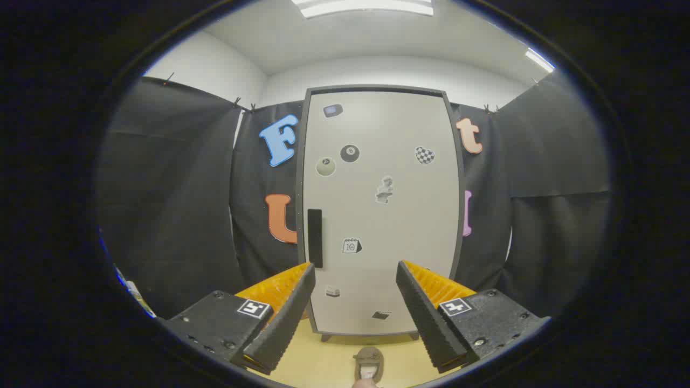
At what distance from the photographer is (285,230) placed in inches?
41.54

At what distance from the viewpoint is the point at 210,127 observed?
0.818 metres

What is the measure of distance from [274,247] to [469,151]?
1484mm

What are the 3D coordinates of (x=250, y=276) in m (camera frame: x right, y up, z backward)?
(-0.752, -0.656, -1.067)

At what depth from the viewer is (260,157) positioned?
110.9 centimetres

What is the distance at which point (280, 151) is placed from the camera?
1084 millimetres

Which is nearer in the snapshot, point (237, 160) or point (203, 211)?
point (203, 211)

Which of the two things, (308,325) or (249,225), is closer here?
(308,325)

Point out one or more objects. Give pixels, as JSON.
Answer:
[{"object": "shoe cabinet door", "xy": [409, 226]}, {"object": "calendar sticker", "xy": [351, 246]}]

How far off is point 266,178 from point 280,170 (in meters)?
0.124

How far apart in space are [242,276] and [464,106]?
2.243 meters

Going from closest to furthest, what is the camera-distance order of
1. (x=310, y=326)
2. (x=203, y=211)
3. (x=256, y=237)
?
(x=310, y=326) < (x=203, y=211) < (x=256, y=237)

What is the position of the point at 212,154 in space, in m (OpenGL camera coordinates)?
(-0.938, 0.359, -0.887)

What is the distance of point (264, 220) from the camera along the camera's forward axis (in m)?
1.076

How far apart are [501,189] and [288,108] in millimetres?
1593

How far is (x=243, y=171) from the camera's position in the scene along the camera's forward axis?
42.75 inches

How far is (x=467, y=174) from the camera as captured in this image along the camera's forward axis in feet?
3.163

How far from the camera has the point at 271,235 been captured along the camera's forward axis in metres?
1.067
